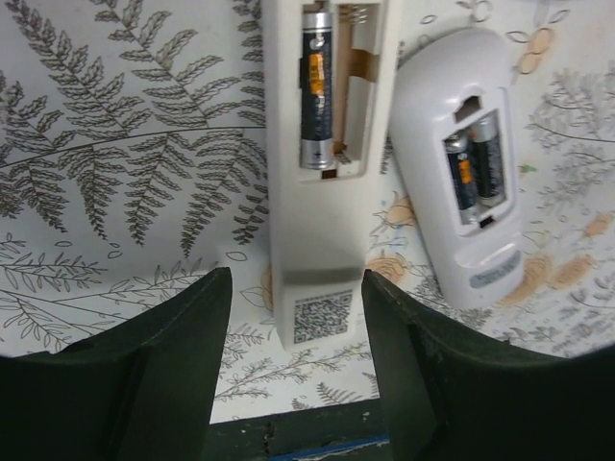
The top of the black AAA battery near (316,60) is 2.2 centimeters above the tabletop.
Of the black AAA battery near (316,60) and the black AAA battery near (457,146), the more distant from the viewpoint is the black AAA battery near (457,146).
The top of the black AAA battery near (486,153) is 2.1 centimeters above the tabletop.
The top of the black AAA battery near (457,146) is 2.0 centimeters above the tabletop.
